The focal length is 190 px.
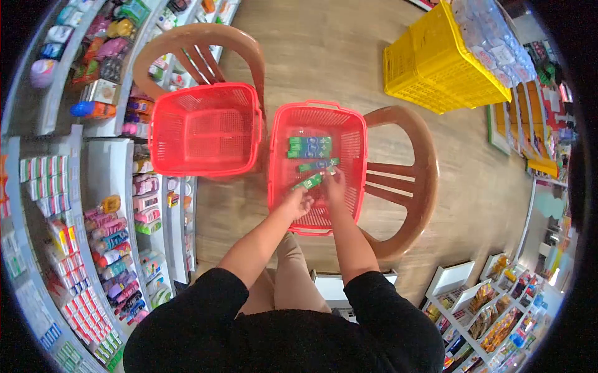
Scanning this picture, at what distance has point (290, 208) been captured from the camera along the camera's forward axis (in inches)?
20.35

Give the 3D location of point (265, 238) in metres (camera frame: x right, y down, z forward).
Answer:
(-0.056, 0.120, 0.421)

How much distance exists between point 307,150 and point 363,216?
768 millimetres

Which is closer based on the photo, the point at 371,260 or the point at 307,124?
the point at 371,260

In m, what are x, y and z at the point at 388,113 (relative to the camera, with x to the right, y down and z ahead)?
(0.260, -0.190, 0.441)

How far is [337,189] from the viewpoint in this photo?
58.2 cm

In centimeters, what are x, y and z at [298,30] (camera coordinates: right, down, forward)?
(5.1, -102.3, 96.0)

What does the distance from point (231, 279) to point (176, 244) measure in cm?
84.2

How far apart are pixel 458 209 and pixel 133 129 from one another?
7.194 ft

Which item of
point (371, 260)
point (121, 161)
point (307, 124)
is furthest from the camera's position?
point (307, 124)

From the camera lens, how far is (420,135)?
1.236ft

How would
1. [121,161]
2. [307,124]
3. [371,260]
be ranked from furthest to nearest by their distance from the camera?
1. [307,124]
2. [121,161]
3. [371,260]

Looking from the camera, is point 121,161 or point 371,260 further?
point 121,161

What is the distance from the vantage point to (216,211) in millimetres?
1144

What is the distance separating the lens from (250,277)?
34.8cm

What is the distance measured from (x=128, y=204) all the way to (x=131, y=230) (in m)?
0.100

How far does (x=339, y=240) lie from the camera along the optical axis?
0.481 metres

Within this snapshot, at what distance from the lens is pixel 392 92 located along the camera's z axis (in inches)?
42.29

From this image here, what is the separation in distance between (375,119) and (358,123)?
0.068 meters

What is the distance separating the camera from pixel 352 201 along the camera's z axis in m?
0.607

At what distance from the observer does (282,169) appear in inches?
29.82

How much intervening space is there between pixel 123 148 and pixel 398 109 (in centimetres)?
83.6
